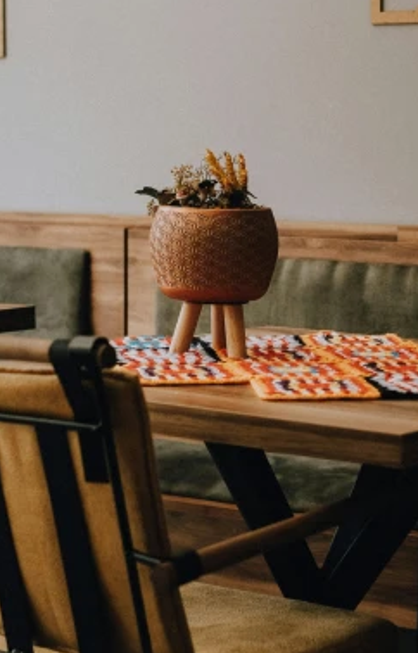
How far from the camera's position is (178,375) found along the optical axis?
2324mm

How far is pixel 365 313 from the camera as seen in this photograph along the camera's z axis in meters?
3.75

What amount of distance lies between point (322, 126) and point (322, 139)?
31 mm

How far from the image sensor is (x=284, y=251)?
3952mm

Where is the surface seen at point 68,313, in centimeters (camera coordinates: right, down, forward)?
(-37, -3, 421)

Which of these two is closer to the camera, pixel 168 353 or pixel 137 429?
pixel 137 429

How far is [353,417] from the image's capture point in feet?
6.65

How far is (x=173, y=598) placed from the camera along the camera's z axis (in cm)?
189

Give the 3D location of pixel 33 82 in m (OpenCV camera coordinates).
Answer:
(-0.49, -0.69, 4.42)

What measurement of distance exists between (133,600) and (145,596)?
3 cm

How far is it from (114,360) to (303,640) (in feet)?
1.79

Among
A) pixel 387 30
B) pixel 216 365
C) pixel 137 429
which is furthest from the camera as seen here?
pixel 387 30

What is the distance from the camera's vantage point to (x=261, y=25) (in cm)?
403

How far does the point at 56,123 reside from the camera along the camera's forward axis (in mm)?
4398

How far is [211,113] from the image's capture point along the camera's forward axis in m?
4.13

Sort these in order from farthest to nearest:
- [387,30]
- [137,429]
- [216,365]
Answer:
[387,30]
[216,365]
[137,429]

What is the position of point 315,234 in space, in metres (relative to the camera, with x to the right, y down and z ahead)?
(0.26, -0.23, 3.91)

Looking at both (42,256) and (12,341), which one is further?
(42,256)

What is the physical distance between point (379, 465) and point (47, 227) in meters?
2.41

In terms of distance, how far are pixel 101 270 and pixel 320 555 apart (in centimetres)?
118

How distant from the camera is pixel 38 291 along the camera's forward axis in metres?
4.25

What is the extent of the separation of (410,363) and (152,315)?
1.70 m
